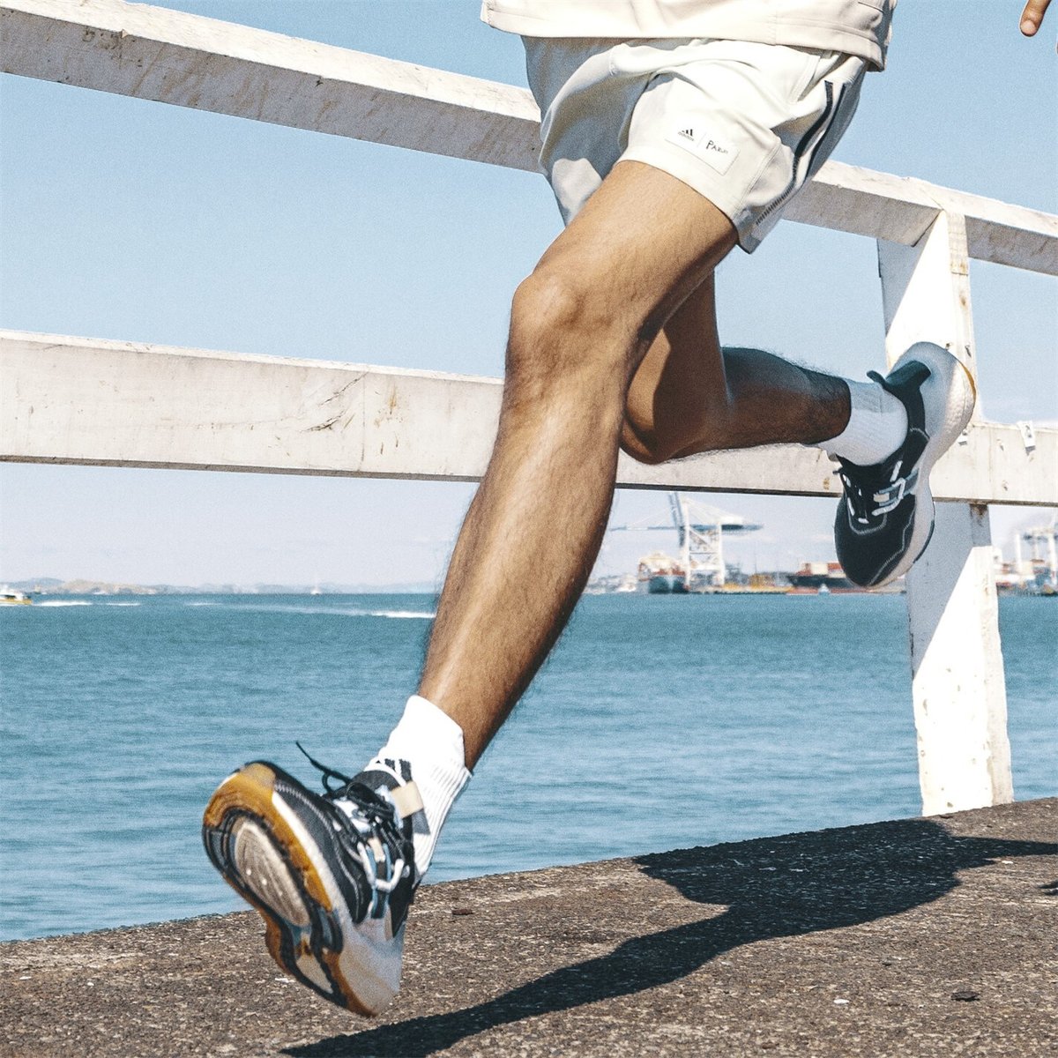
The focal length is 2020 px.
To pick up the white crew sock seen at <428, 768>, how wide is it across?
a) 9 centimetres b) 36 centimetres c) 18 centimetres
a)
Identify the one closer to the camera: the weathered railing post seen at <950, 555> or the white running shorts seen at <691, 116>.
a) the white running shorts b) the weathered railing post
a)
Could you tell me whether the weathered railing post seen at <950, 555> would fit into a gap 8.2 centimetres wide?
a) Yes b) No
b)
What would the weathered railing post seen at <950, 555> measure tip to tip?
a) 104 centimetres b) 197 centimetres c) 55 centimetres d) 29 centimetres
a)
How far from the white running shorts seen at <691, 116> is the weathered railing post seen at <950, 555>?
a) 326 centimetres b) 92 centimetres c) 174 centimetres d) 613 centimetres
c)
